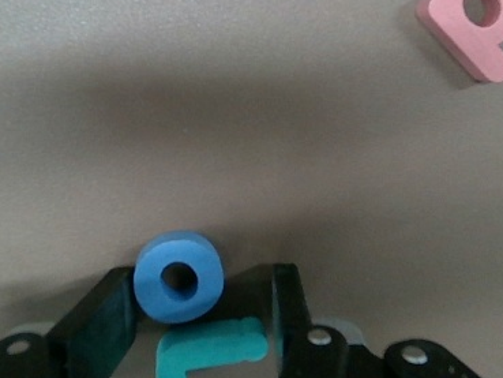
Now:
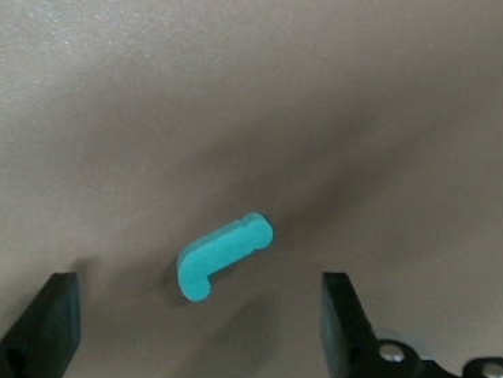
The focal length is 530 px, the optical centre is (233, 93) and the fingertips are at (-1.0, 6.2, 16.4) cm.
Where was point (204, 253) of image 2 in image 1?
[190, 347]
